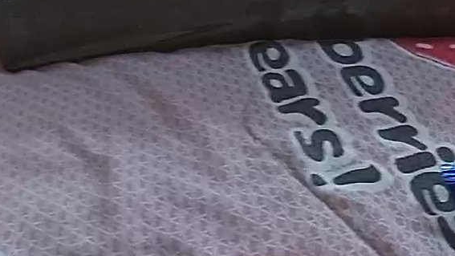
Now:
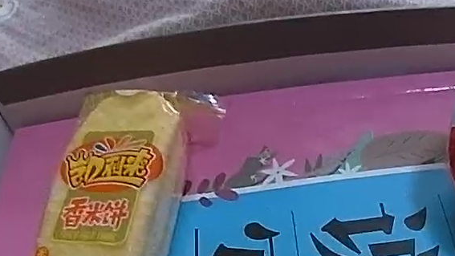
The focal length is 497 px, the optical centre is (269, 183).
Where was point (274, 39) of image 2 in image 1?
out of view
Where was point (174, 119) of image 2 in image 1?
out of view
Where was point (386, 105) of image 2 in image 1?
out of view
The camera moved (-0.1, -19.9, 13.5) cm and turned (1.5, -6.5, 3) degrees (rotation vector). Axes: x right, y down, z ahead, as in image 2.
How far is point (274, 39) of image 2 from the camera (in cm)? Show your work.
In image 1: out of view, so can't triangulate
Depth by eye ≈ 19.1 cm
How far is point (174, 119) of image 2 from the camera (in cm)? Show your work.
In image 1: out of view, so can't triangulate
Depth by eye ≈ 16.3 cm
